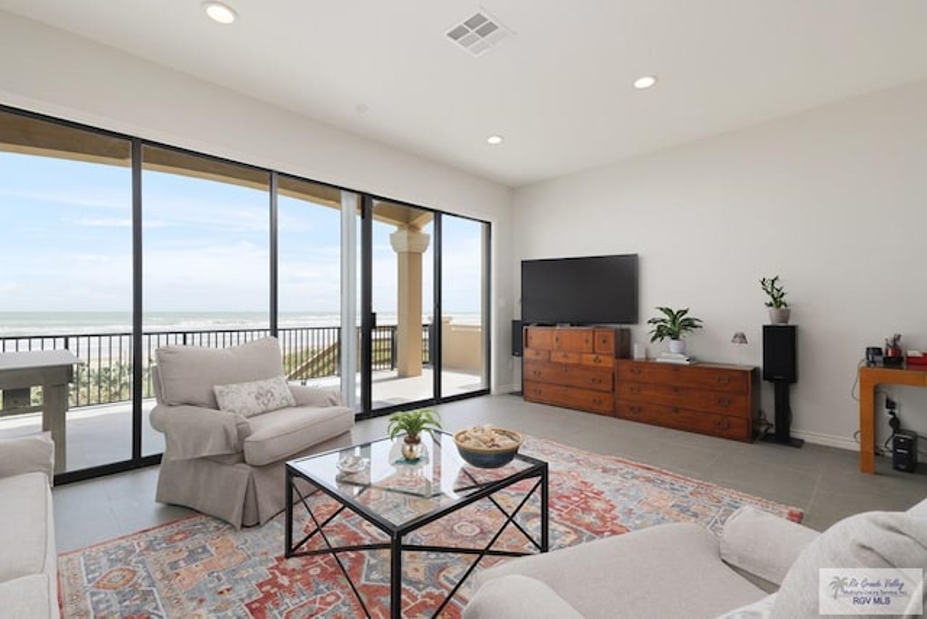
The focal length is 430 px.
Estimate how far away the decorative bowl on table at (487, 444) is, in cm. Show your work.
Edges: (454, 443), (522, 443)
Real span ≈ 29.3 cm
Span in pixels = 522 - 454 = 68 px
Depth = focal length × real span / span in pixels = 430 × 29.3 / 68 = 185.3 cm
